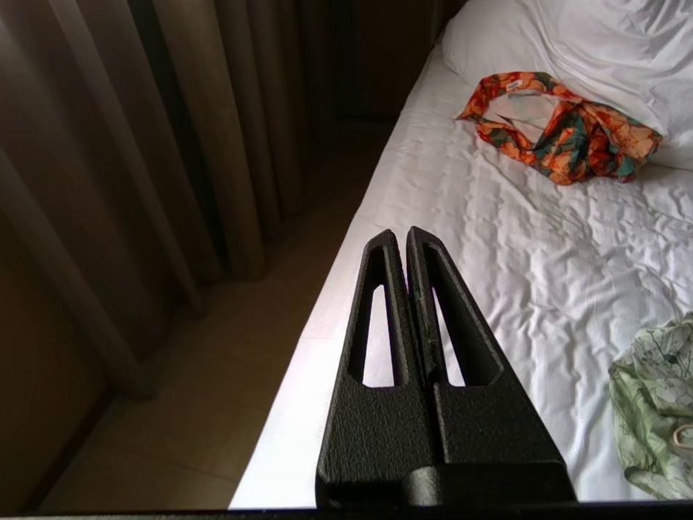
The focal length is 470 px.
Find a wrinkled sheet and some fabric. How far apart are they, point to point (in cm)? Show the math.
Wrinkled sheet: at (593, 257), depth ≈ 86.7 cm
Fabric: at (593, 143), depth ≈ 99.3 cm
Offset across the image ≈ 25.8 cm
Depth offset = 99.3 - 86.7 = 12.6 cm
Distance = √(offset across the image² + depth offset²) = √(25.8² + 12.6²) = 28.7 cm
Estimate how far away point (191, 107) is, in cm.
121.6
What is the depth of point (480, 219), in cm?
94.4
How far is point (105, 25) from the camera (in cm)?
86.0
